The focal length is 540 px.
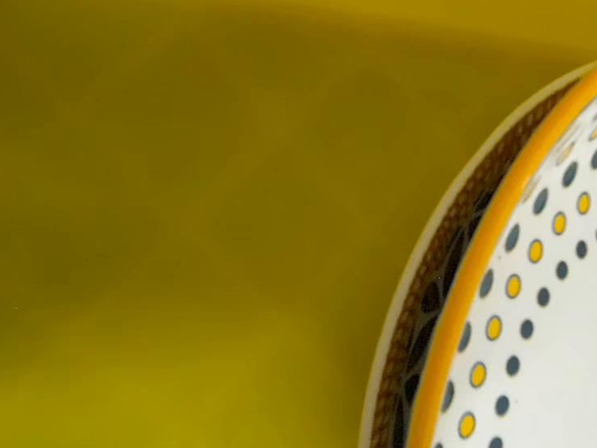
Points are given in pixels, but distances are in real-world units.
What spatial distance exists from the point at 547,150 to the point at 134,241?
3.93 inches

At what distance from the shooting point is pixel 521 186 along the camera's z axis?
8.7 cm

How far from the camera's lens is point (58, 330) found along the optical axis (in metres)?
0.140

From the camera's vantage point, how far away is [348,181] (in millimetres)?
155

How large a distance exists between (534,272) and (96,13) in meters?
0.122

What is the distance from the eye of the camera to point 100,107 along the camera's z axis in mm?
143

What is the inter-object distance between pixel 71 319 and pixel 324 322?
0.201 feet

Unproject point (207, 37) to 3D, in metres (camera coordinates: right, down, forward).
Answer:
(-0.022, -0.045, 0.147)

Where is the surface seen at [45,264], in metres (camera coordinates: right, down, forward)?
(-0.056, 0.009, 0.140)

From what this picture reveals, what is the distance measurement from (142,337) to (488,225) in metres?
0.093

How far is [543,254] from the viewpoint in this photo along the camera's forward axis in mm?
129

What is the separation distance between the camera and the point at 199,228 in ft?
0.482

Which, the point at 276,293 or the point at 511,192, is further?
the point at 276,293

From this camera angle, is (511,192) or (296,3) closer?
(511,192)

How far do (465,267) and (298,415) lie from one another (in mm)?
84

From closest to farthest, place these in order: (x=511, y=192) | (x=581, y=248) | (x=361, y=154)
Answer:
1. (x=511, y=192)
2. (x=581, y=248)
3. (x=361, y=154)

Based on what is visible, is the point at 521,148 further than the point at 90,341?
No

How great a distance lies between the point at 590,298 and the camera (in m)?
0.139

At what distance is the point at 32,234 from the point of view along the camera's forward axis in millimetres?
139

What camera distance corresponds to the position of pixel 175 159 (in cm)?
14.6

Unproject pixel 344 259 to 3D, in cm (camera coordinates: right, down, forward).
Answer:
(1.4, 0.9, 15.5)

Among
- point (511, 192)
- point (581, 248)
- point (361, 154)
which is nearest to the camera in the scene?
point (511, 192)

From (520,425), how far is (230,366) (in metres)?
0.076
